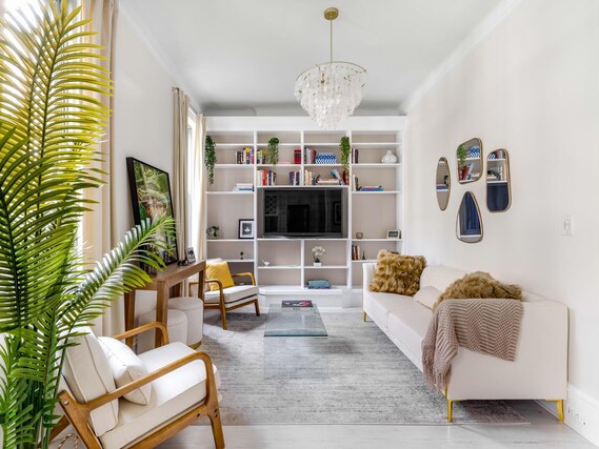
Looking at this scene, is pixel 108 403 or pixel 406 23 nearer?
pixel 108 403

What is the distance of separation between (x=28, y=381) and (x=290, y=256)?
14.0 ft

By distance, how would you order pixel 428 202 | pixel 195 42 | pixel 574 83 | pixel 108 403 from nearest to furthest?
pixel 108 403, pixel 574 83, pixel 195 42, pixel 428 202

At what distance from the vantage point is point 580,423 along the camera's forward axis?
6.70 ft

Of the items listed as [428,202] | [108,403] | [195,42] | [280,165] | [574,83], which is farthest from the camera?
[280,165]

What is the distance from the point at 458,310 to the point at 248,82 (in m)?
3.53

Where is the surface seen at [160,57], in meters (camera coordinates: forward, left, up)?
(3.40, 1.42, 1.71)

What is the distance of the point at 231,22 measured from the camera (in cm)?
292

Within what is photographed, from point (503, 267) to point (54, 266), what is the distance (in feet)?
9.81

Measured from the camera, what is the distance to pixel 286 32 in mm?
3068

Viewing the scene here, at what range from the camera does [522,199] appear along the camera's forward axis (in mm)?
2548

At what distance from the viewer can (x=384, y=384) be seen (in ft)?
8.60

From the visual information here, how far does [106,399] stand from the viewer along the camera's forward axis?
4.59ft

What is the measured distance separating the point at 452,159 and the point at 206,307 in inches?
129

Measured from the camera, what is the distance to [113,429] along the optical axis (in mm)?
1463

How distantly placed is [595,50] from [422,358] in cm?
212

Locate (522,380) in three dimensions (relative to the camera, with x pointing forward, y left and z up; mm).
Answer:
(2133, -1400, -979)

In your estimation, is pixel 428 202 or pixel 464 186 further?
pixel 428 202

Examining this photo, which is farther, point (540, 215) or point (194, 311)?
point (194, 311)

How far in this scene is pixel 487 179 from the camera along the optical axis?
2.97 metres

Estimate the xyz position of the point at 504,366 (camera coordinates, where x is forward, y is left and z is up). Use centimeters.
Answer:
(213, -129, -89)

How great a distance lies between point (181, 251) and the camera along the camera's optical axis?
146 inches

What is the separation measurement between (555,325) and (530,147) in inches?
49.0
